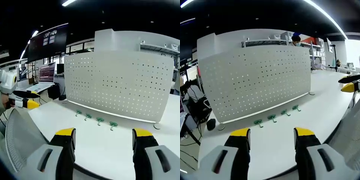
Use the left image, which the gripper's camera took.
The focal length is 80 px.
Query: What distance is the board at (122, 84) from the camera at?
Result: About 0.38 m
Query: Checking: how far is the surface at (59, 66) from my camera right now?
Result: About 2.89 m
Query: Tell me which of the surface at (98, 33) and the surface at (87, 49) sits nearer to the lens.
Result: The surface at (98, 33)
Query: In this image, which is closer: the surface at (66, 67) or the surface at (153, 68)?
Result: The surface at (153, 68)
Query: Seen from the camera, which is farther off, the surface at (71, 52) or the surface at (61, 73)?
Result: The surface at (71, 52)
